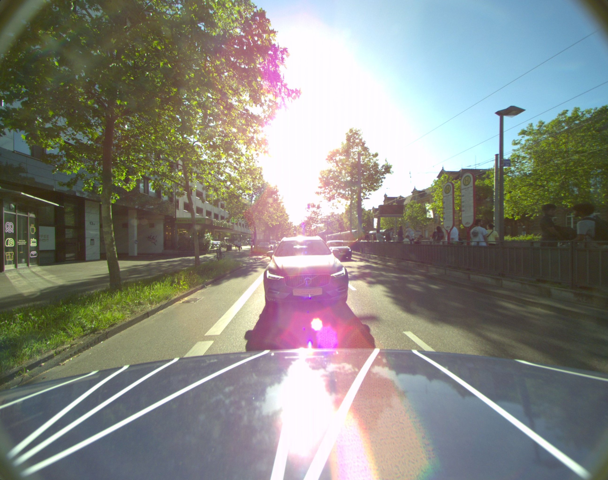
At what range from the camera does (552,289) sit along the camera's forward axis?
14.8 feet

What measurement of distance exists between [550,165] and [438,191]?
10607 millimetres

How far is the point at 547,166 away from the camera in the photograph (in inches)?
867

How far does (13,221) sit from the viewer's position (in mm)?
9560

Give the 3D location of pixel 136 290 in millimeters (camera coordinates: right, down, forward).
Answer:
(-4632, 1312, 5864)

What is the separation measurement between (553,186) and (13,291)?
134ft

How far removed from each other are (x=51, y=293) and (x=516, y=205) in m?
37.1

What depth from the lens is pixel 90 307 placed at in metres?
4.43

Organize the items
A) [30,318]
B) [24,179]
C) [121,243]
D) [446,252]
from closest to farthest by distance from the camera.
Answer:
[30,318], [446,252], [24,179], [121,243]

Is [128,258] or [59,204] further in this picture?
[128,258]

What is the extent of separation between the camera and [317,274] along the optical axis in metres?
4.54

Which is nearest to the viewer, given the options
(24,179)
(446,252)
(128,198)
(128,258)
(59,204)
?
(446,252)

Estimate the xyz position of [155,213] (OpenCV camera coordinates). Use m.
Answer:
(-16.26, -3.10, 23.22)

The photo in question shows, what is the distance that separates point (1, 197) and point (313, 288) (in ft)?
44.7

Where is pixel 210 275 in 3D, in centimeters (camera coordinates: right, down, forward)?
(-380, 135, 860)

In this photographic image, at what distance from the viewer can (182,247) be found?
2360cm

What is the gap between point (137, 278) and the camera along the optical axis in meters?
9.28

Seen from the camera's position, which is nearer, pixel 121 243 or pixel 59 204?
pixel 59 204

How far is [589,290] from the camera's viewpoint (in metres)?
3.95

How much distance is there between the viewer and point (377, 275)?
30.8 ft

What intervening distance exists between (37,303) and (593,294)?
12.6 metres

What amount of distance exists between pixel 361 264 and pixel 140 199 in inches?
753

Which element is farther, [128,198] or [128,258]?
[128,258]
